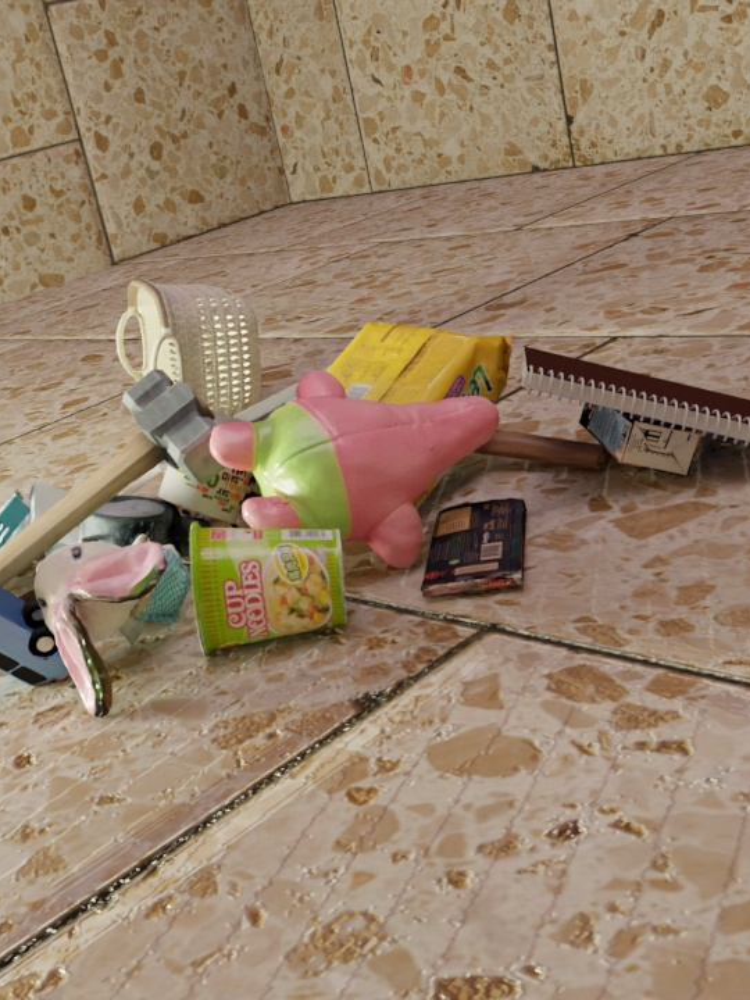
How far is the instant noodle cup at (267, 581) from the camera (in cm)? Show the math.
Endpoints: (192, 588), (344, 588)
Actual size ≈ 11.1 cm
Size in the image = 344 - 192 = 152 px
Focal length ≈ 1270 px
Distance from the camera = focal length × actual size / size in the image = 1270 × 11.1 / 152 = 92.7 cm
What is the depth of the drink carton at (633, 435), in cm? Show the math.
Endpoints: (579, 420), (697, 451)
Actual size ≈ 10.5 cm
Size in the image = √((697 - 579)² + (451 - 420)²) = 122 px
Distance from the camera = focal length × actual size / size in the image = 1270 × 10.5 / 122 = 109.3 cm
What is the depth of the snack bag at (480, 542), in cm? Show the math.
Endpoints: (428, 547), (525, 547)
Actual size ≈ 7.5 cm
Size in the image = 525 - 428 = 97 px
Distance from the camera = focal length × actual size / size in the image = 1270 × 7.5 / 97 = 98.2 cm
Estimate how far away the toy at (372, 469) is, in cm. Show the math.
Endpoints: (210, 449), (499, 420)
Actual size ≈ 23.3 cm
Size in the image = √((499 - 210)² + (449 - 420)²) = 290 px
Distance from the camera = focal length × actual size / size in the image = 1270 × 23.3 / 290 = 102.0 cm
